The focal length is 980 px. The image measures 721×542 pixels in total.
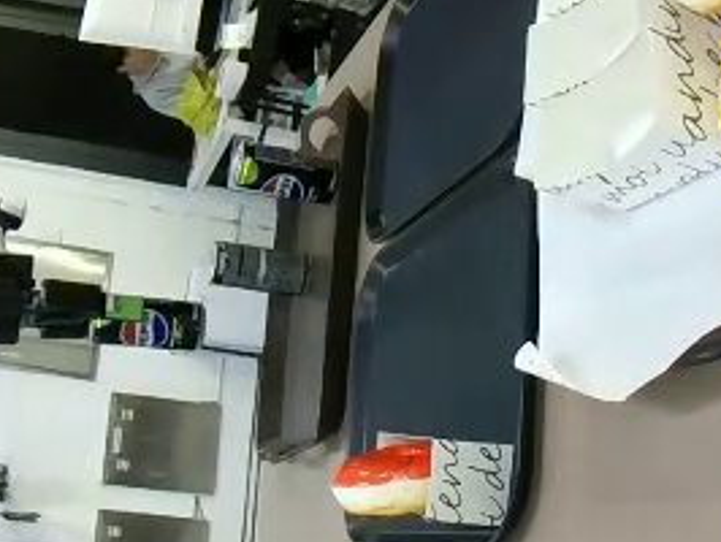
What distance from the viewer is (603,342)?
455 mm

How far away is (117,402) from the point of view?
3.508 m

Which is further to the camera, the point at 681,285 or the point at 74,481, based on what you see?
the point at 74,481

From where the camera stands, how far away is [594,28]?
493 millimetres

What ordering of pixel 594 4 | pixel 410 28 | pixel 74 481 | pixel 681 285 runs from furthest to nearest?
pixel 74 481 → pixel 410 28 → pixel 594 4 → pixel 681 285

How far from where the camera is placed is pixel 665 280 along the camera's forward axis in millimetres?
424

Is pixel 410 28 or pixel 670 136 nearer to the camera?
pixel 670 136

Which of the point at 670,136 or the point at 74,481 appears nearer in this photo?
the point at 670,136

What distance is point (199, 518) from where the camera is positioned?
351.4 cm

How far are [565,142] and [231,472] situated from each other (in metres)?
3.247

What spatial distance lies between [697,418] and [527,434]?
155mm

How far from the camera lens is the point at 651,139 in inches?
16.99

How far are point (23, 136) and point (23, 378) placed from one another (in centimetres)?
98.6

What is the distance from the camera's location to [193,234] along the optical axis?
3.772 meters

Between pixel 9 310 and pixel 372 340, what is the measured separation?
0.369m

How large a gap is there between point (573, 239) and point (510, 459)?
0.523ft

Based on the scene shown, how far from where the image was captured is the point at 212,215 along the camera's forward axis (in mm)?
3812

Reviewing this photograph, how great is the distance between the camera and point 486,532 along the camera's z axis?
60.4cm

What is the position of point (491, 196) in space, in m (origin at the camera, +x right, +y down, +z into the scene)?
(0.091, -0.052, 0.678)

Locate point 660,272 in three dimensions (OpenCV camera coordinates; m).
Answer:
(0.135, -0.001, 0.432)

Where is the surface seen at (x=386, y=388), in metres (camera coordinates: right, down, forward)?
(0.021, 0.098, 0.812)

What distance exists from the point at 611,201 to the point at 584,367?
8.3cm

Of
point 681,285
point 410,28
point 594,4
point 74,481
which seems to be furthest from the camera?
point 74,481
